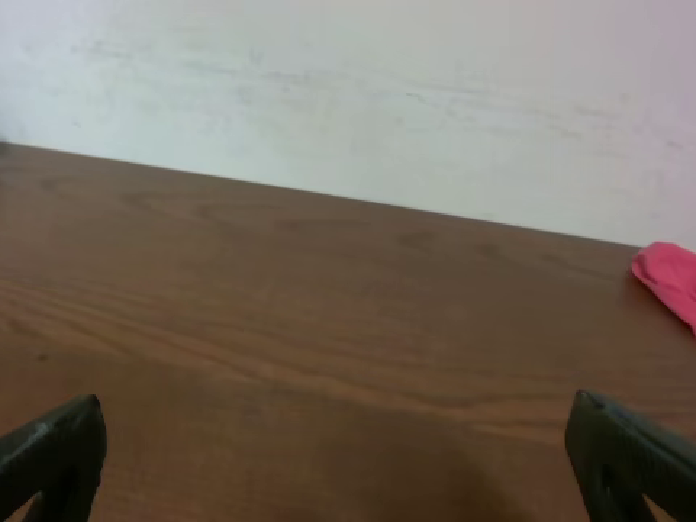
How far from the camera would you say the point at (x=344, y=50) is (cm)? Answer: 51.9 centimetres
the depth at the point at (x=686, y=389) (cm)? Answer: 37.4 centimetres
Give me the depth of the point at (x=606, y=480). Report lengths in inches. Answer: 3.3 inches
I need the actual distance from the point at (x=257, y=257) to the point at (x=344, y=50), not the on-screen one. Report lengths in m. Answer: 0.251 metres
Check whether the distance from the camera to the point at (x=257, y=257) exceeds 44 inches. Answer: no
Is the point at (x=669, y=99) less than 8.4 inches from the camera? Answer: no
